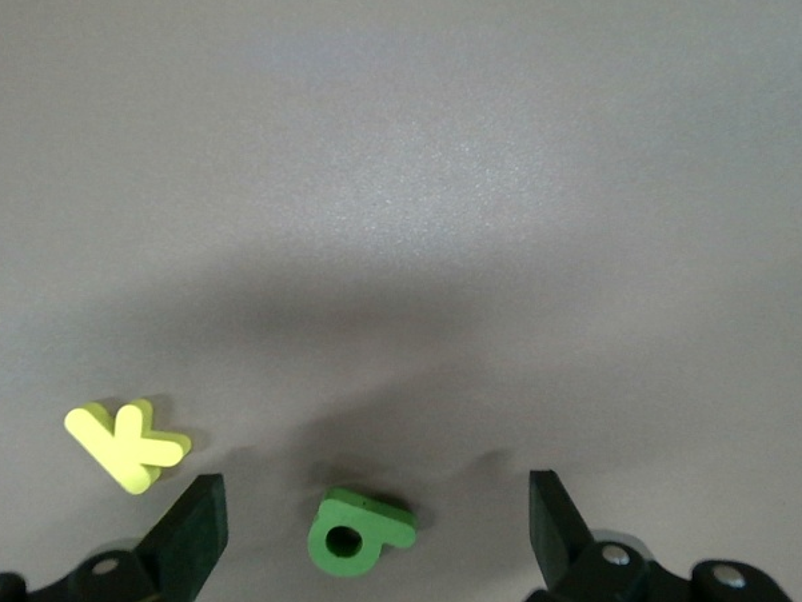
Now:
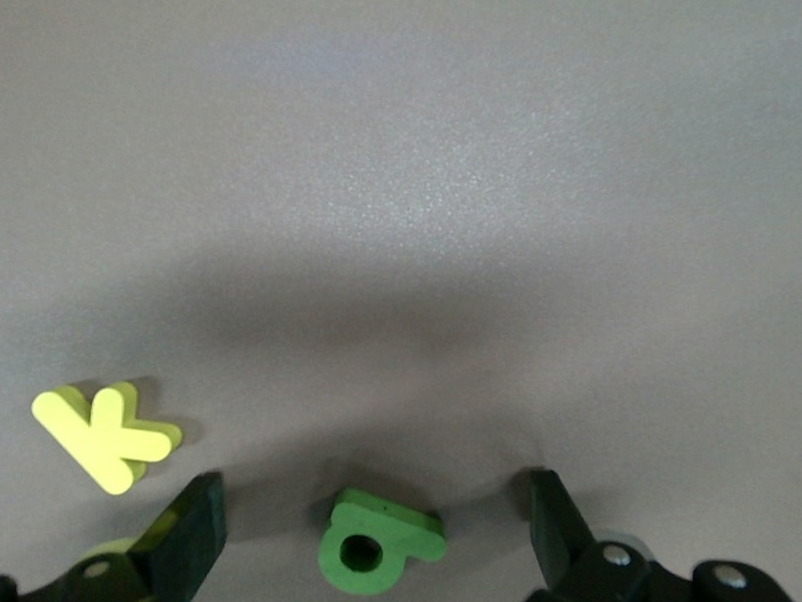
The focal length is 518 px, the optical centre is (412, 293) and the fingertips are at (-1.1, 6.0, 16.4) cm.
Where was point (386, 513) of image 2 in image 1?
[365, 507]
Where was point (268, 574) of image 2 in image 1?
[266, 562]
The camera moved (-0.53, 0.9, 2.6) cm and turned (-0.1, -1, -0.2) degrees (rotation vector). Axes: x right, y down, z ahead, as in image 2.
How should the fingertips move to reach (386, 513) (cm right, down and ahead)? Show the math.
In image 1: (365, 507)
Lens distortion: small
Without the rotation = (365, 507) rotated by (0.1, 1, 0.2) degrees = (373, 505)
Parallax in x = 373 - 386 = -13 px
Pixels from centre = 373 - 412 = -39 px
Depth = (focal length × move right - pixels from centre × move ahead) / parallax = (518 × (-0.53) - (-39) × 2.6) / (-13) = (-274.54 - (-101.4)) / (-13) = -173.14 / (-13) = 13.3 cm
Right of the camera = (x - centre x) × depth / focal length = (386 - 412) × 13.3 / 518 = -0.7 cm
Down from the camera = (y - centre y) × depth / focal length = (513 - 293) × 13.3 / 518 = 5.6 cm
Offset = (right, down, depth) - fingertips = (-0.7, 5.6, 13.3) - (-1.1, 6.0, 16.4) = (0.4, -0.4, -3.1) cm
Between the fingers? maybe
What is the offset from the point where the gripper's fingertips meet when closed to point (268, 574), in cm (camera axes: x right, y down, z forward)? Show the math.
In image 1: (266, 562)
Lens distortion: small
Without the rotation = (266, 562) rotated by (0.1, 1, 0.2) degrees = (275, 559)
Parallax in y = 559 - 574 = -15 px
Pixels from centre = 559 - 293 = 266 px
Depth = (focal length × move down - pixels from centre × move ahead) / parallax = (518 × 0.9 - 266 × 2.6) / (-15) = (466.2 - 691.6) / (-15) = -225.4 / (-15) = 15.0 cm
Right of the camera = (x - centre x) × depth / focal length = (268 - 412) × 15.0 / 518 = -4.2 cm
Down from the camera = (y - centre y) × depth / focal length = (574 - 293) × 15.0 / 518 = 8.1 cm
Offset = (right, down, depth) - fingertips = (-4.2, 8.1, 15.0) - (-1.1, 6.0, 16.4) = (-3.1, 2.1, -1.4) cm
Between the fingers? no
